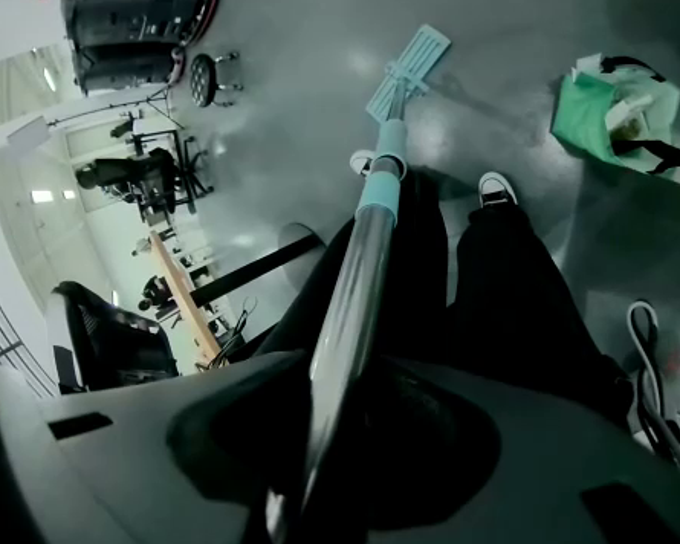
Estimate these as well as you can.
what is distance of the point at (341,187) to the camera 990 mm
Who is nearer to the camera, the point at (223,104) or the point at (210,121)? The point at (223,104)
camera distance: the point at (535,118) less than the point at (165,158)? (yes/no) Yes
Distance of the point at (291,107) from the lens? 939 mm
